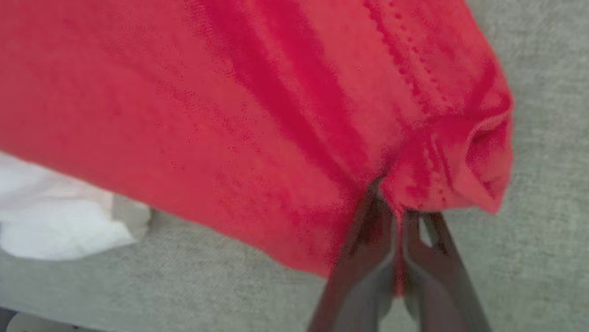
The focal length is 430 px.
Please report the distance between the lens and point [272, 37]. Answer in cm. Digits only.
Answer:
9.8
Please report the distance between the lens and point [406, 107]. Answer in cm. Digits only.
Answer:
9.3
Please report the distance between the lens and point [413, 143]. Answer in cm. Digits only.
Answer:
9.3
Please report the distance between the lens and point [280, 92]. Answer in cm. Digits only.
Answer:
10.2
